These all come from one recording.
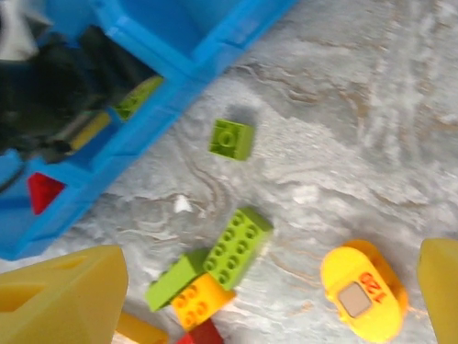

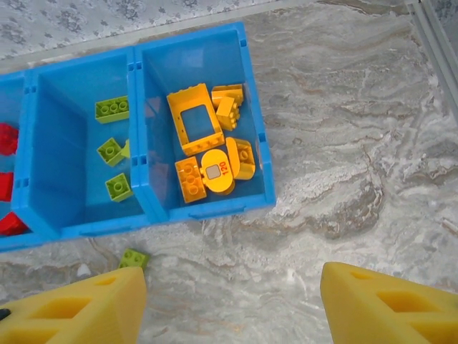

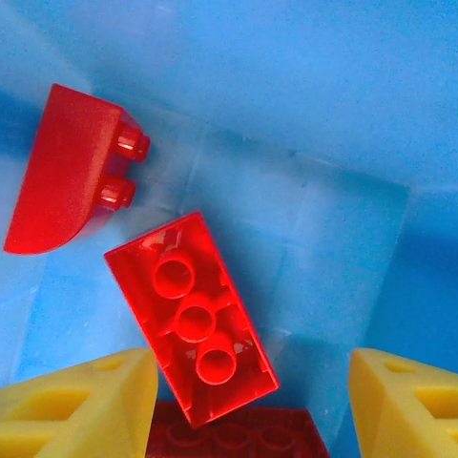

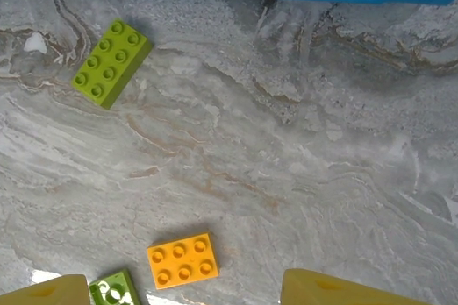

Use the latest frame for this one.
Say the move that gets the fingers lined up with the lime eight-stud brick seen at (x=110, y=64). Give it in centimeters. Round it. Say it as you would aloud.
left by six centimetres, up by three centimetres
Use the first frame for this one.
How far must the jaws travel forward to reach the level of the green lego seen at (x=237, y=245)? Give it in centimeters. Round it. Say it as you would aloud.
sixteen centimetres
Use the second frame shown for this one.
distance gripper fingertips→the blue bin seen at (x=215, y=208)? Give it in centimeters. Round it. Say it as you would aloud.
twenty-six centimetres
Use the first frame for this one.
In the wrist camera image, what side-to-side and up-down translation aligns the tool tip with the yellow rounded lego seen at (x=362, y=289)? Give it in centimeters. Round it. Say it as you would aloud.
right by six centimetres, down by thirteen centimetres
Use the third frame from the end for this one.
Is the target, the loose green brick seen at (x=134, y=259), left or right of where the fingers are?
left
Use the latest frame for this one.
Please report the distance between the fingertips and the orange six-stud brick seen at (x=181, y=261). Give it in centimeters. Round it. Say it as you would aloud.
sixteen centimetres
